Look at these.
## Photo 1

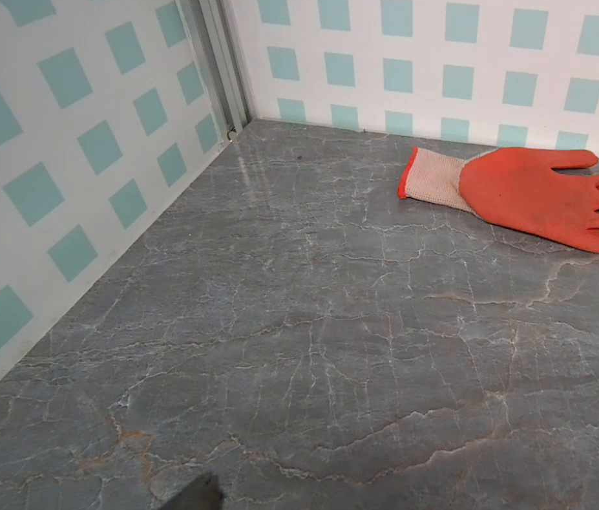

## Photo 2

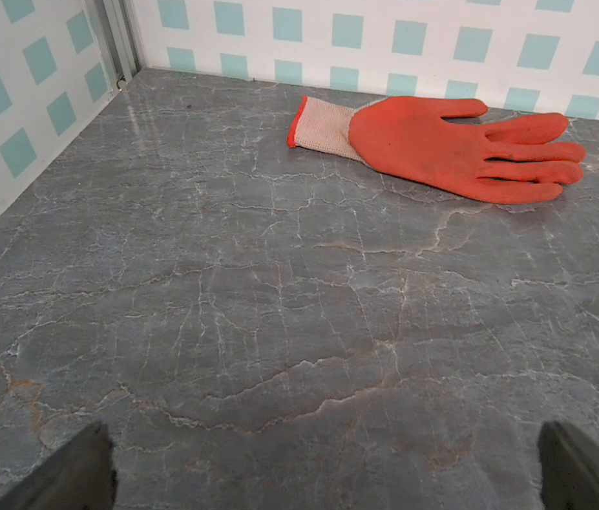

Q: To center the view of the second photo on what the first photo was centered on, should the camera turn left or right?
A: Left.
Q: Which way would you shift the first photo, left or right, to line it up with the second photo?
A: Left.
